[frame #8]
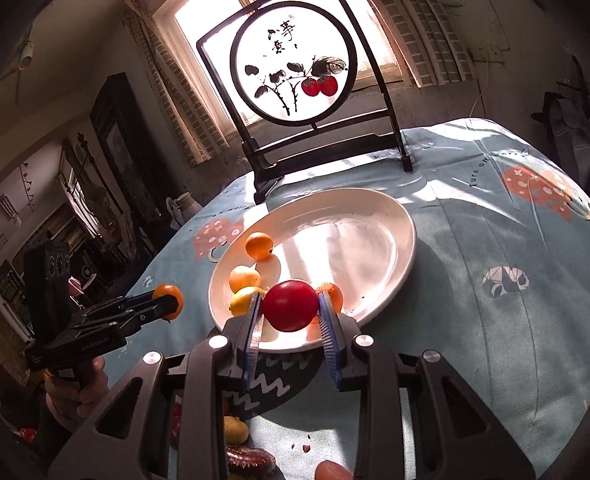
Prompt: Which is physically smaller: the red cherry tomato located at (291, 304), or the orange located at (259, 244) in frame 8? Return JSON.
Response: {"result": "red cherry tomato"}

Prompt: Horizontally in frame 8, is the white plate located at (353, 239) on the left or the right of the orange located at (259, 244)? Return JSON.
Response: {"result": "right"}

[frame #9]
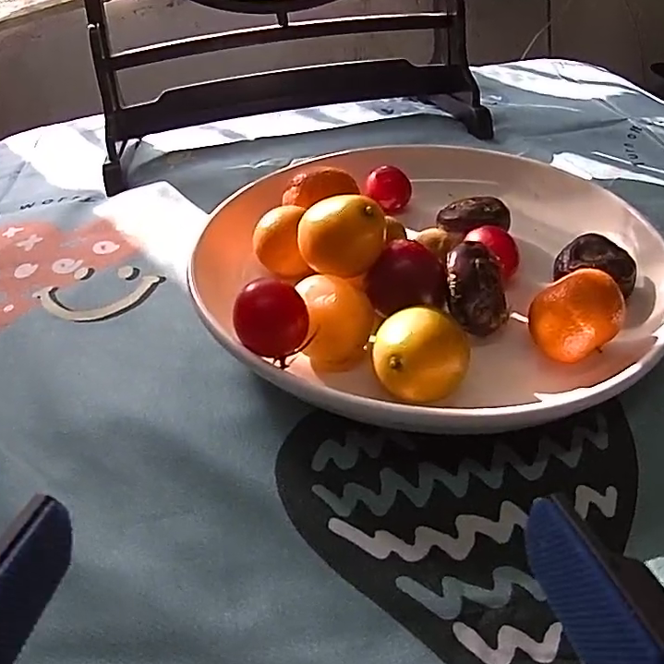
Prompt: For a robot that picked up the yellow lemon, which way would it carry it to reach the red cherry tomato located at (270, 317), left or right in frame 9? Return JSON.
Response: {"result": "left"}

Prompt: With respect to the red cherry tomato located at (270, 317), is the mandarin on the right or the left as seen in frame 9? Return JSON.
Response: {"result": "right"}

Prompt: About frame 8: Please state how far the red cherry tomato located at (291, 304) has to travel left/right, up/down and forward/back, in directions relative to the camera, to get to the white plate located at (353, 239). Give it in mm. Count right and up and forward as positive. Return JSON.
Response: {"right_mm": 77, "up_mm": 34, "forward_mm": 169}

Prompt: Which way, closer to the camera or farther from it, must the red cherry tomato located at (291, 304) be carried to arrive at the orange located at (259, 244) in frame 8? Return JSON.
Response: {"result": "farther"}

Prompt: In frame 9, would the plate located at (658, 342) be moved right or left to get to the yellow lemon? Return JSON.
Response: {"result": "left"}

